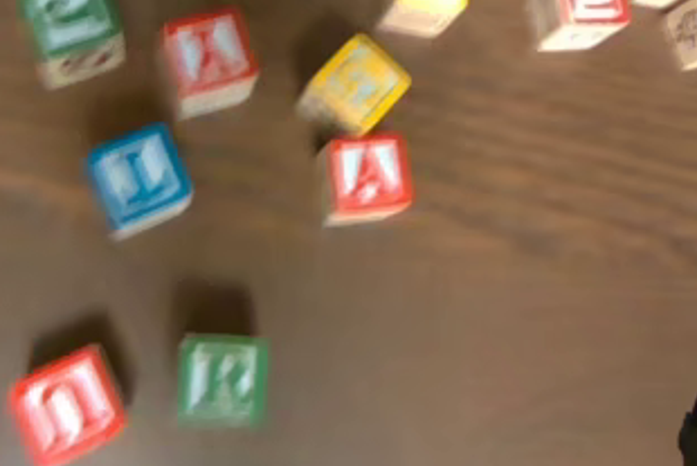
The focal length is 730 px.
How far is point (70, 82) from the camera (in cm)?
29.6
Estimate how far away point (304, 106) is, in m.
0.31
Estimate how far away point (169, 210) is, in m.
0.27
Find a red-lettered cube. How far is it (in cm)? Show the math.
Position in the image: (68, 413)
Edge pixels: (20, 432), (116, 387)
Apparent size = √((116 − 20)² + (432 − 387)²) = 106 px
Real size ≈ 3.3 cm
Distance from the camera = focal length × real size ÷ apparent size = 730 × 3.3 ÷ 106 = 22.7 cm
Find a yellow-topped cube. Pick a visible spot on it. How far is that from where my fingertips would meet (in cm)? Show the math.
Where the fingertips would meet: pixel (319, 426), depth ≈ 9.5 cm
Yellow-topped cube: pixel (358, 84), depth ≈ 29.1 cm
Ahead = object depth − fingertip depth = 29.1 − 9.5 = 19.6 cm
Right of the fingertips ≈ 1.3 cm
Down from the fingertips ≈ -6.7 cm
Total distance = √(ahead² + right² + down²) = √(19.6² + 1.3² + (-6.7)²) = 20.8 cm
